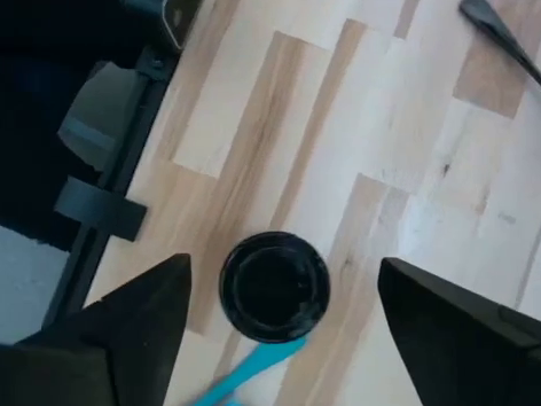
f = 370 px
- How far does the hand need to go straight ahead to be even with the small bottle at (275, 286)? Answer in a sentence.
- Counting only the direction the gripper points, the small bottle at (275, 286) is ahead of the jaw tips by 30 mm.
- Up or down in my own frame, to aim at the small bottle at (275, 286)? Answer in a sentence.
- In image space, the end effector points at the small bottle at (275, 286) after moving down.
- How far is the dark frame rail at (123, 163) from where the fingertips are? Answer in a sentence.
- Distance from the claw tips to the dark frame rail at (123, 163) is estimated at 180 mm.
- What's the distance from my viewpoint to the black spoon at (539, 69)? Answer in a sentence.
- The image puts the black spoon at (539, 69) at a depth of 258 mm.
- For the black spoon at (539, 69), what's the left/right correction for the gripper? Answer in a sentence.
- The left/right displacement of the black spoon at (539, 69) relative to the tool tip is 190 mm right.
